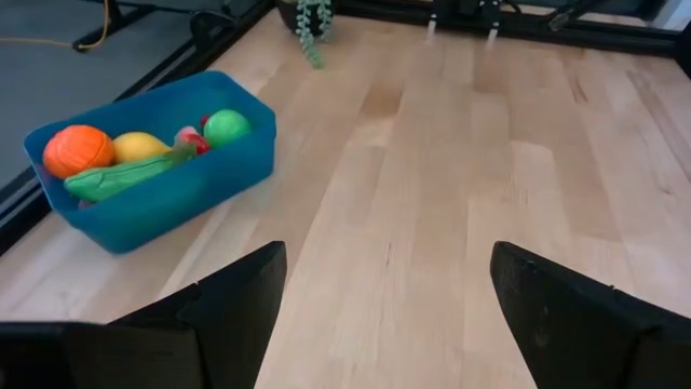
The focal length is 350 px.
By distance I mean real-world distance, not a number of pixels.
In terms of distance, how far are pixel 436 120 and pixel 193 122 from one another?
287 mm

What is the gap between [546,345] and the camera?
0.081 meters

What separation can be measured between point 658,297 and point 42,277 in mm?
496

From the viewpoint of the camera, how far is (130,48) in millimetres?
2263

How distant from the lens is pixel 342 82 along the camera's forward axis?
1.609 ft

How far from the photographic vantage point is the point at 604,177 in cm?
37.7

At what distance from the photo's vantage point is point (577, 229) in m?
0.326

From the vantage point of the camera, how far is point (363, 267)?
292 mm

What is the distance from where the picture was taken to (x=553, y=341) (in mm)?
79

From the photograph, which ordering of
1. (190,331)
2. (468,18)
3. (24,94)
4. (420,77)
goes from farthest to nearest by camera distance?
(24,94) > (468,18) > (420,77) > (190,331)

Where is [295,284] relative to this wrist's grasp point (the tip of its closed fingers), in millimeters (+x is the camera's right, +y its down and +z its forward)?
(-53, 50, 170)

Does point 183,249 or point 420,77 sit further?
point 420,77

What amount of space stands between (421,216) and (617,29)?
56.7 cm

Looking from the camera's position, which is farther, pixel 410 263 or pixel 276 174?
pixel 276 174

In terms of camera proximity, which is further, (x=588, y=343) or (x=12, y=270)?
(x=12, y=270)

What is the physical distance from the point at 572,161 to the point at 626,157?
69mm

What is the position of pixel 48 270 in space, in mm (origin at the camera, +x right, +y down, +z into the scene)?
(-244, 59, 280)

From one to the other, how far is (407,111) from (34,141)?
0.380 m

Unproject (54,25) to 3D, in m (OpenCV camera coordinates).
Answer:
(-2.082, -1.220, 2.451)

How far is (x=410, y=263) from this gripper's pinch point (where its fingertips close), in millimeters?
195

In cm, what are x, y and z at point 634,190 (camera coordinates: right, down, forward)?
(30.0, -0.8, 36.4)

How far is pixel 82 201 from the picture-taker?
11.03 inches

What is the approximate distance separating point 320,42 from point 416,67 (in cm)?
16.7

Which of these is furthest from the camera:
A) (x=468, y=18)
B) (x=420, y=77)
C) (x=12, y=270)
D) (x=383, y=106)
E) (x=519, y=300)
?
(x=468, y=18)

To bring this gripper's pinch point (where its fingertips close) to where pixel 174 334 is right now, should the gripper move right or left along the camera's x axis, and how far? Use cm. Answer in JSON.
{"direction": "left", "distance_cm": 4.0}

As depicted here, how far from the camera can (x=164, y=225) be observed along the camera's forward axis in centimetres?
30.5

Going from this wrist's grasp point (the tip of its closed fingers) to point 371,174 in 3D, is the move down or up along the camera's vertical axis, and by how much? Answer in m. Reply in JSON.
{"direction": "up", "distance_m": 0.044}
